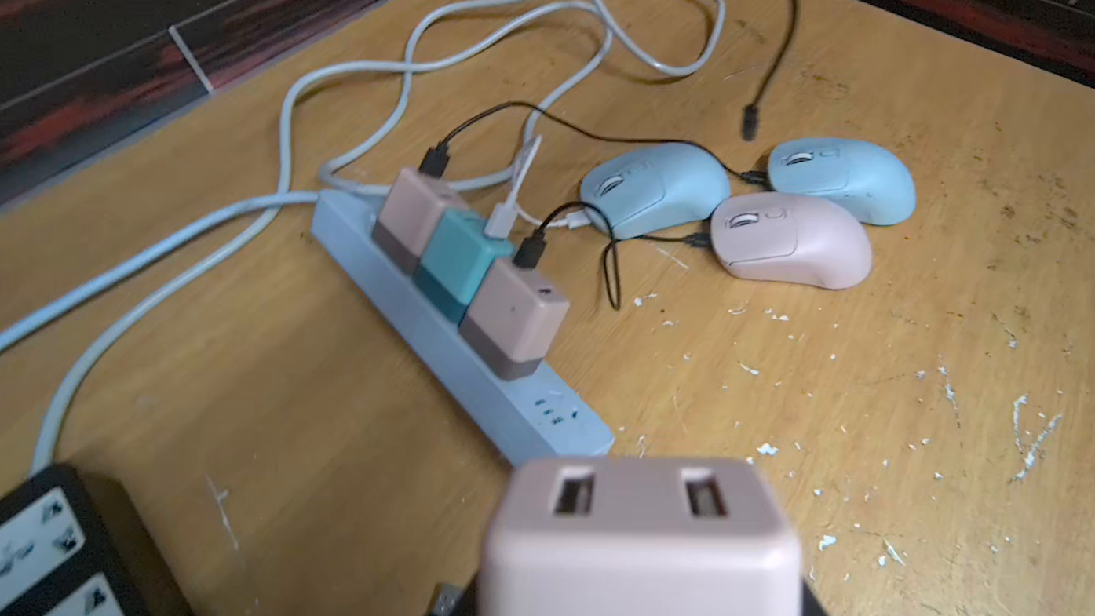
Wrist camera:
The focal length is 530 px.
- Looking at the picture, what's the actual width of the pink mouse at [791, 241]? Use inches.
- 2.1 in
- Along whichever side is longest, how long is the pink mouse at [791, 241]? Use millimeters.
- 105 mm
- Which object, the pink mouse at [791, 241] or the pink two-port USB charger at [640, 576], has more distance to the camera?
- the pink mouse
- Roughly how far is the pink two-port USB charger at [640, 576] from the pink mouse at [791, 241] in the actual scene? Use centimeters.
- 28.8 cm
